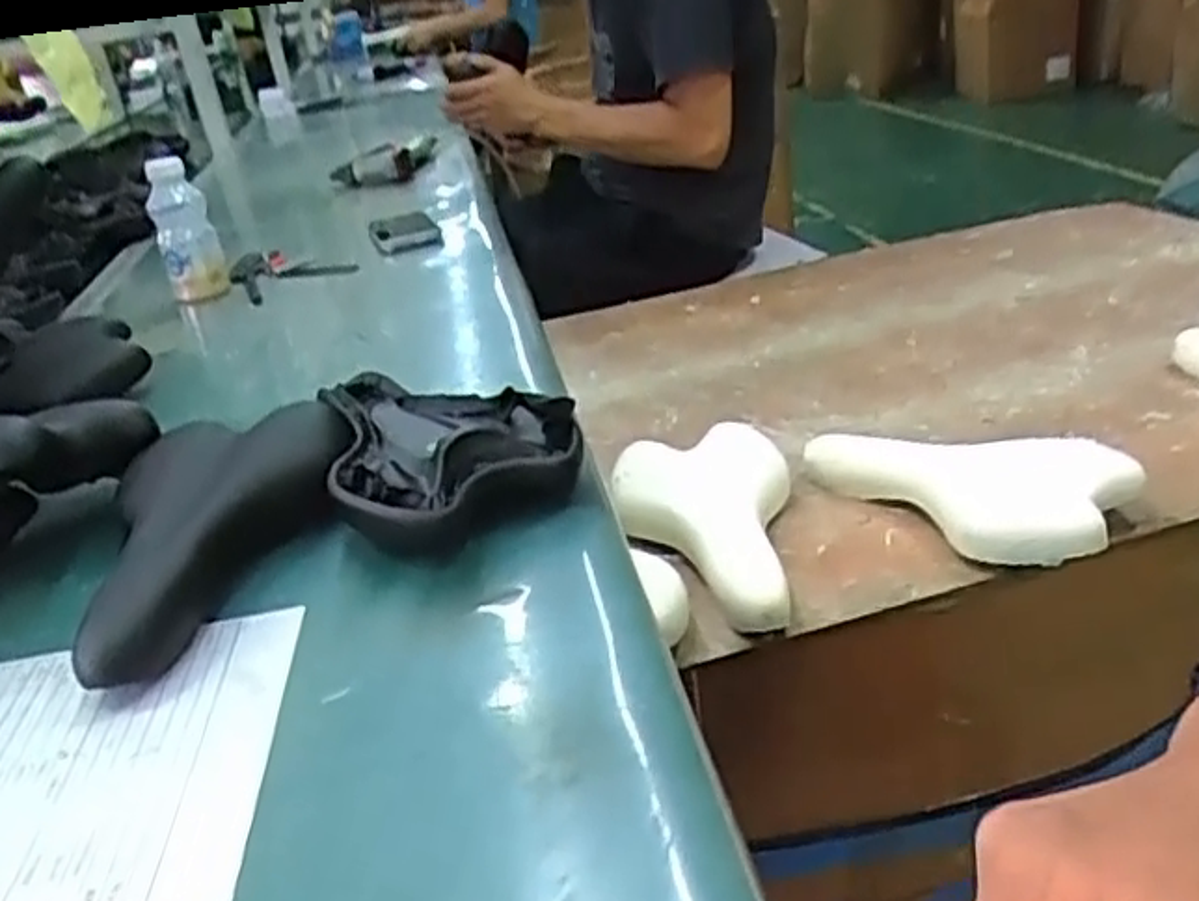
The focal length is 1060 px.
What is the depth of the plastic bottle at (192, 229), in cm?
123.3
